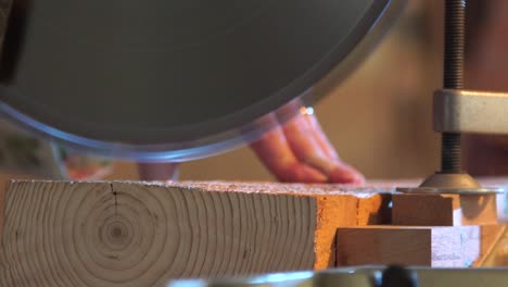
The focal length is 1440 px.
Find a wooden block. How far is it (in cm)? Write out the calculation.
Location: (408, 246)
Opposite edges: (337, 246), (480, 246)
Apparent span = 480 − 337 = 143 px
Real span ≈ 6.5 cm
Depth = focal length × real span ÷ apparent span = 1440 × 6.5 ÷ 143 = 65.5 cm
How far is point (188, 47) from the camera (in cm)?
67.1
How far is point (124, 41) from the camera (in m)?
0.68
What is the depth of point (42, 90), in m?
0.69
